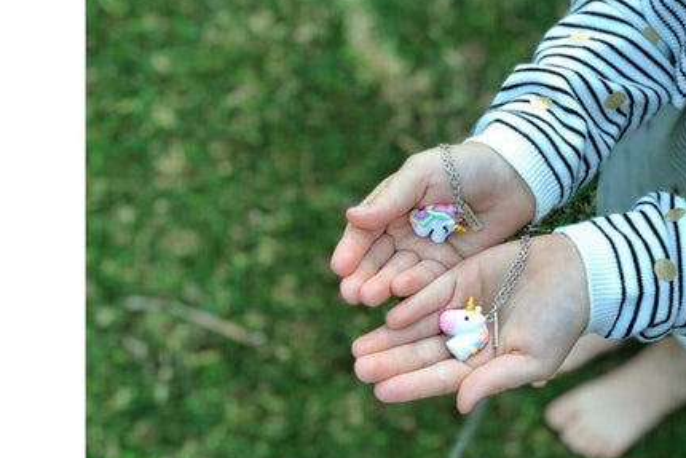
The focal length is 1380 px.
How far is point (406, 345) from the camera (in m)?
0.69
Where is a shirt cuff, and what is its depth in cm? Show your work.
Position in the image: (597, 275)
Opposite edges: (584, 222), (610, 334)
Apparent size = sqrt((610 - 584)^2 + (334 - 222)^2) = 115 px
Real size: about 5.6 cm
Depth = focal length * real size / apparent size = 1380 * 5.6 / 115 = 67.2 cm
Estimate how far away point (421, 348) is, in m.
0.69
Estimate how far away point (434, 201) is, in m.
0.70
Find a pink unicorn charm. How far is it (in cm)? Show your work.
Position in the image: (465, 331)
Opposite edges: (466, 302), (466, 359)
Apparent size = 359 - 302 = 57 px
Real size: about 2.8 cm
Depth = focal length * real size / apparent size = 1380 * 2.8 / 57 = 67.8 cm
